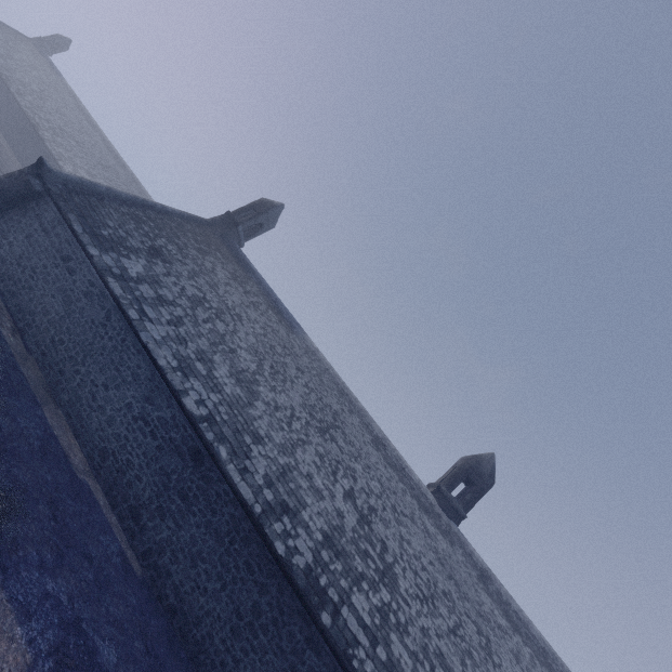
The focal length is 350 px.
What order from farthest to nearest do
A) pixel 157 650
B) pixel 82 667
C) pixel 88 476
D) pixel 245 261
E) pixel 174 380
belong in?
pixel 245 261 > pixel 174 380 > pixel 88 476 > pixel 157 650 > pixel 82 667

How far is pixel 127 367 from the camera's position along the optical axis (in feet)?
35.3

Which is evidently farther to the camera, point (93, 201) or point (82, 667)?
point (93, 201)

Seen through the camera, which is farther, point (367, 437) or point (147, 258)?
point (367, 437)

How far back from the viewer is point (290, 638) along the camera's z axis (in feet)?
28.2

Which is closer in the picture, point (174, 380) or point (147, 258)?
point (174, 380)

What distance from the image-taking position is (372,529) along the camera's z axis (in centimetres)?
1224

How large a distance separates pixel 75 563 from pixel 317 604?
5670 millimetres

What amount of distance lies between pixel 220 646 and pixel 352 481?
6.29 metres

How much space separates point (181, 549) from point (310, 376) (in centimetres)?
869

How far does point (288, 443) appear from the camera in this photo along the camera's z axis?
12208 mm

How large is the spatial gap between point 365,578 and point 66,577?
774 centimetres

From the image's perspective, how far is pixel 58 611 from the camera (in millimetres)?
5695

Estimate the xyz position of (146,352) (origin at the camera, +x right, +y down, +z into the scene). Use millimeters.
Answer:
(-5968, 508, 10864)

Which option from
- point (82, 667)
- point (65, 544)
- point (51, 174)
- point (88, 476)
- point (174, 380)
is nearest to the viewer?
point (82, 667)

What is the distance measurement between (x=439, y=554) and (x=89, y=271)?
56.0 feet

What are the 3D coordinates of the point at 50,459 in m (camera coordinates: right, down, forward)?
(-6.71, 2.89, 8.09)

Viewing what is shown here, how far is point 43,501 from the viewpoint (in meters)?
7.00

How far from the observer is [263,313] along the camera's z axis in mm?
17334

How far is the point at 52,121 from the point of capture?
3778 cm

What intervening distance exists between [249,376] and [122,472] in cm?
502

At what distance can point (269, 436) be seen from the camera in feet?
38.8

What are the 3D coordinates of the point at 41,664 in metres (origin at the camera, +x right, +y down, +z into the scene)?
(-4.17, 4.65, 4.88)
